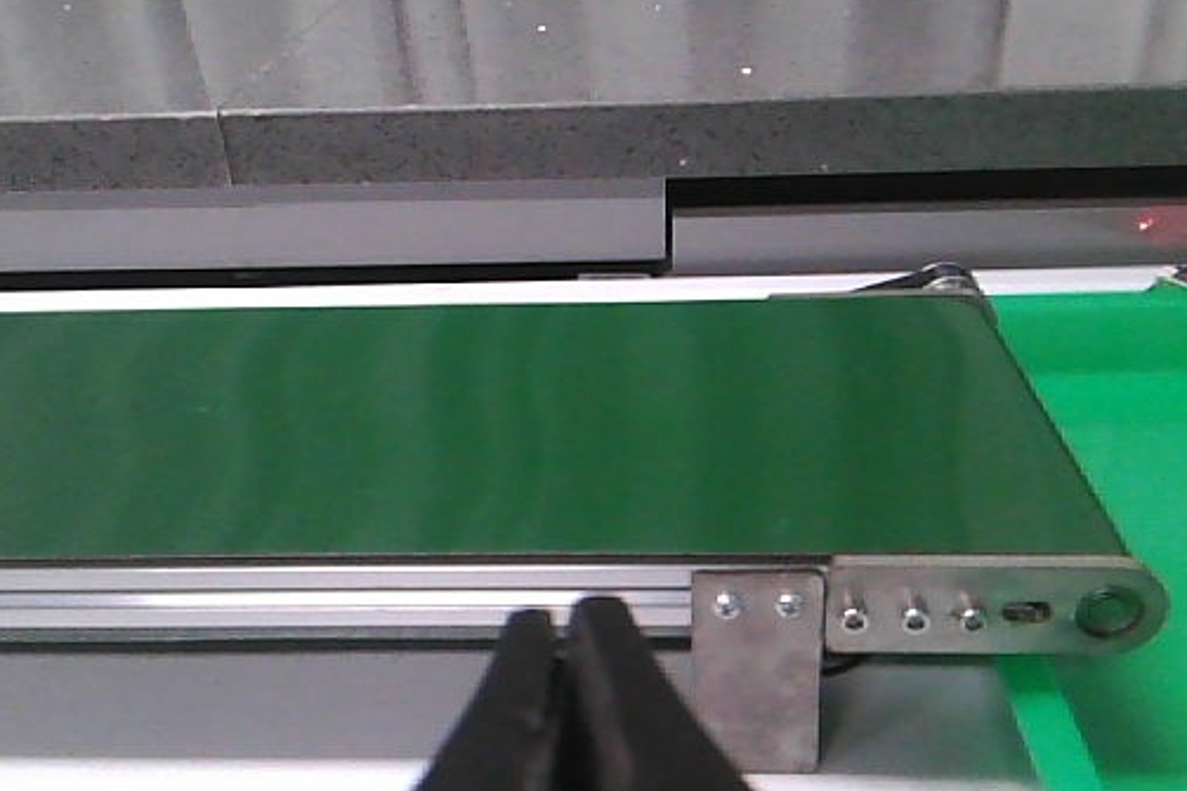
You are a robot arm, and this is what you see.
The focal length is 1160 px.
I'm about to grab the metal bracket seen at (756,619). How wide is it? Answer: 0.032 metres.
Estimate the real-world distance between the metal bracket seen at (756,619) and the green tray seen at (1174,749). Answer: 0.125 metres.
